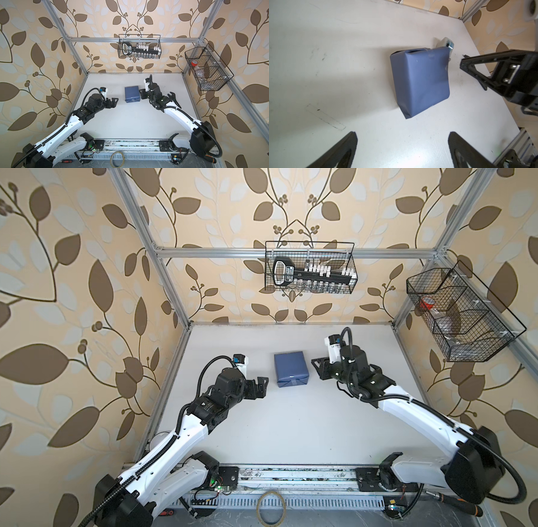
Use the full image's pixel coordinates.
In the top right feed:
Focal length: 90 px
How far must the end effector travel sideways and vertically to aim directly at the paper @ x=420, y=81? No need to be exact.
Right: 4 cm, up: 0 cm
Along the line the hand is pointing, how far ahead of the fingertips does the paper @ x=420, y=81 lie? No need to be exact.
12 cm
